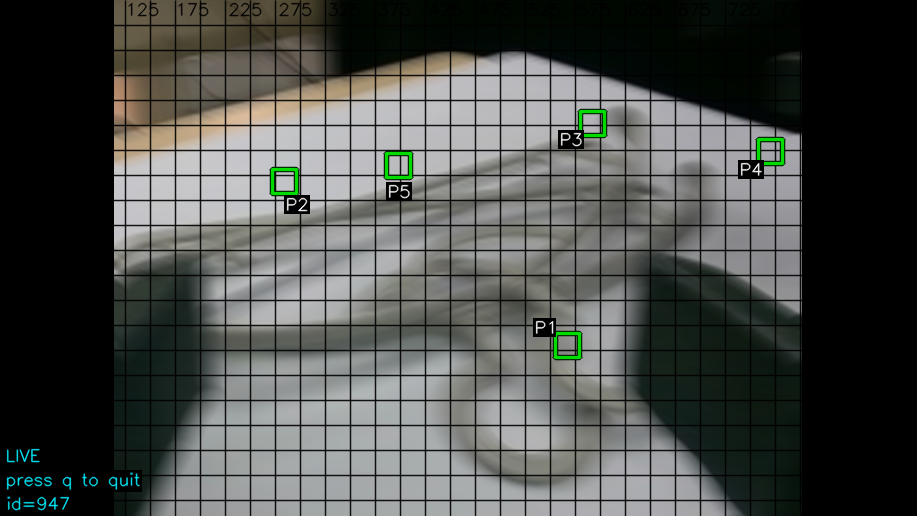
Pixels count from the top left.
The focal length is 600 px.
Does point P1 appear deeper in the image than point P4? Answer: No
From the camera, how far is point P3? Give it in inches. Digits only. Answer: 22
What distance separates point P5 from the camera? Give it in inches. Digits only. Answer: 18
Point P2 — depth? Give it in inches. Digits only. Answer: 17
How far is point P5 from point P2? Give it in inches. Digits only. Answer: 3
